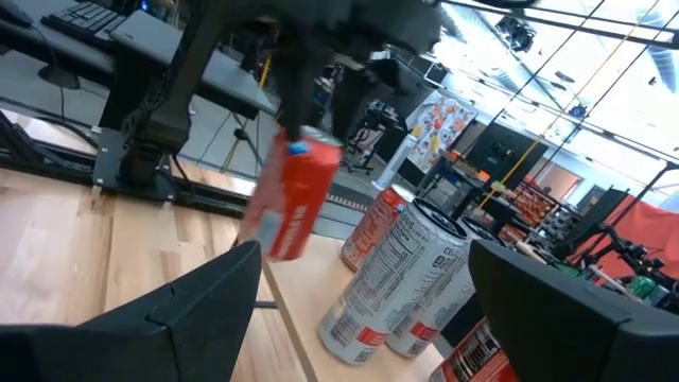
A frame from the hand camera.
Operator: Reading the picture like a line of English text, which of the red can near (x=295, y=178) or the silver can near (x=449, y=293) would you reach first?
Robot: the red can
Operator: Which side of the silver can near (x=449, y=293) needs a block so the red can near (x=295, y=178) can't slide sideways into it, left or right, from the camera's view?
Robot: left
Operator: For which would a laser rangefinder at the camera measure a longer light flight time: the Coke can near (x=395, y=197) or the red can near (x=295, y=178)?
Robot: the Coke can
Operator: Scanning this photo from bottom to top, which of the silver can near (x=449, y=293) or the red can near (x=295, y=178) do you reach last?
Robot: the red can
